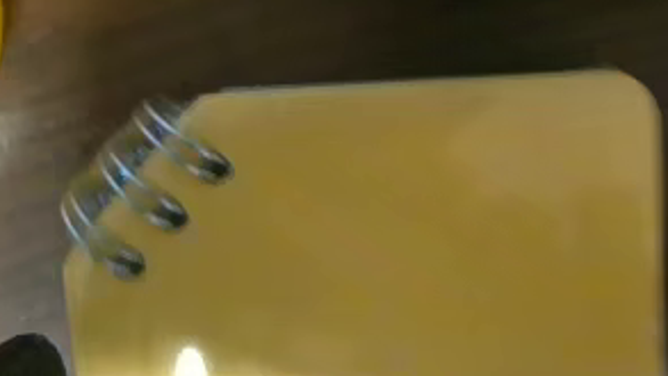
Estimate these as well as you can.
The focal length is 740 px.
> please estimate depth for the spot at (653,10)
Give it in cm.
approx. 10.1 centimetres
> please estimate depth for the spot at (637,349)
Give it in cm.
approx. 9.7 centimetres
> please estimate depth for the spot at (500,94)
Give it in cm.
approx. 9.2 centimetres
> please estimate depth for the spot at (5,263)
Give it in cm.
approx. 11.9 centimetres
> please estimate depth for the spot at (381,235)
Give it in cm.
approx. 9.7 centimetres
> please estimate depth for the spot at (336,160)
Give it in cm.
approx. 9.5 centimetres
